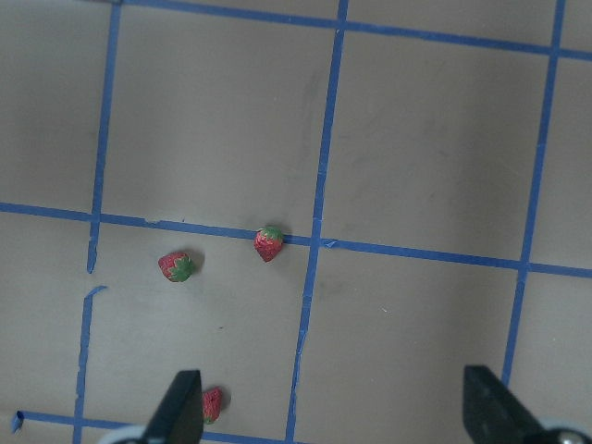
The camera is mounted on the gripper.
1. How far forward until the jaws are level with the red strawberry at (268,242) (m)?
Something like 0.290 metres.
